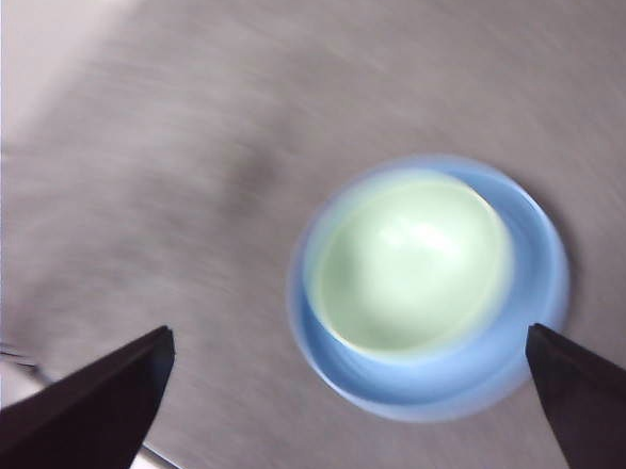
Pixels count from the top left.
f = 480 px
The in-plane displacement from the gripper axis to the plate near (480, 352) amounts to 9.1 cm right and 13.2 cm down.
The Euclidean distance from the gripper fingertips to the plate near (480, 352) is 23.9 cm.
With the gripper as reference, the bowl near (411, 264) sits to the right.
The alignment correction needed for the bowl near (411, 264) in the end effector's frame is 4.9 cm right and 9.6 cm down.
